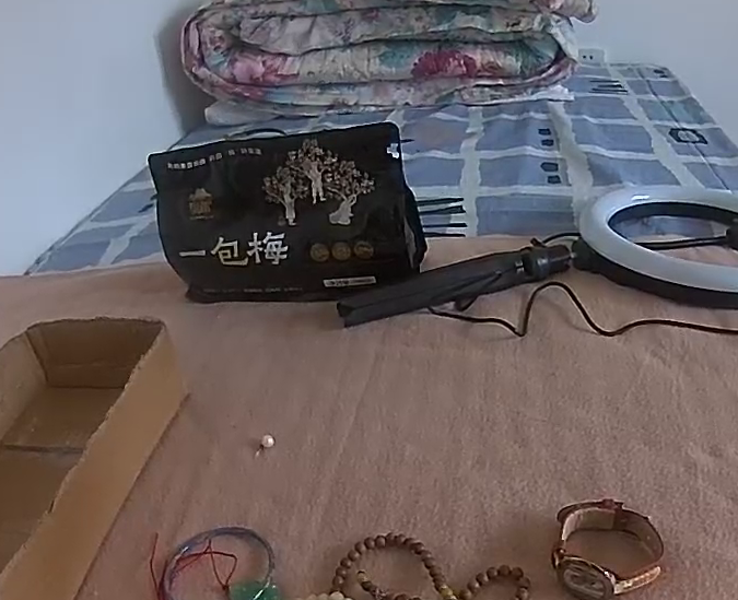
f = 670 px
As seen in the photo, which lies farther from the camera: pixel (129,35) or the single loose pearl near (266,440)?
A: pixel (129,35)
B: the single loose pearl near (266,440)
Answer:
A
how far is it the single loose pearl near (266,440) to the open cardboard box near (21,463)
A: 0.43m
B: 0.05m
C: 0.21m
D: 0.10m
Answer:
C
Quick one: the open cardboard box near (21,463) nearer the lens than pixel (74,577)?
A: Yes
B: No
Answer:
B
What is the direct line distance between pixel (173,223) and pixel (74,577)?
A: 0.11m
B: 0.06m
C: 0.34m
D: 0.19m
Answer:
C
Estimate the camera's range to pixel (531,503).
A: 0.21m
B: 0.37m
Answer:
B
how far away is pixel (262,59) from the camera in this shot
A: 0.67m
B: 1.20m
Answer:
B
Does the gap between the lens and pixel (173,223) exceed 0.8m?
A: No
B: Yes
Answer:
A
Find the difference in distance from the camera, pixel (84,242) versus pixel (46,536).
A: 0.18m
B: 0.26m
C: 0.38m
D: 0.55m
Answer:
D
